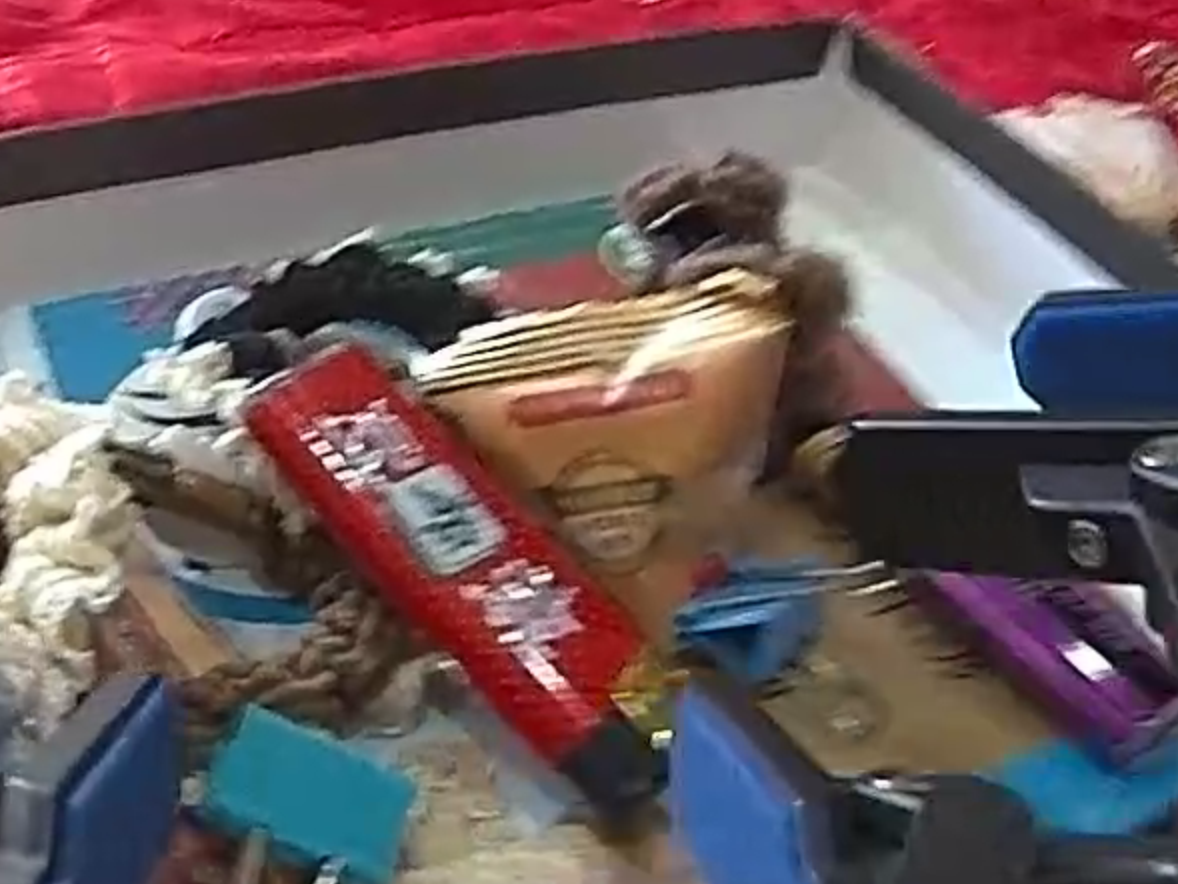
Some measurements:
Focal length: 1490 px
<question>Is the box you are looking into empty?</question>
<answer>No, the box is filled with a jumble of different items.</answer>
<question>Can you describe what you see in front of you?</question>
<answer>I see a shallow box with a dark rim and pale inner walls, cluttered with a long red item, a tan packet, a purple item and several pieces of cord or yarn-like material. Bright red fabric lies behind the box. Blue pads on dark mounts, which look like parts of a gripper, reach in from the edges of the view.</answer>
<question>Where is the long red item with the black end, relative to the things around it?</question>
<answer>The long red item is in the box, next to a tan packet.</answer>
<question>What size is the red packet at (439, 553) along its longest edge (millimetres)? Reply in plain English.</question>
<answer>Measured end to end, the red packet at (439, 553) is approximately 75 mm.</answer>
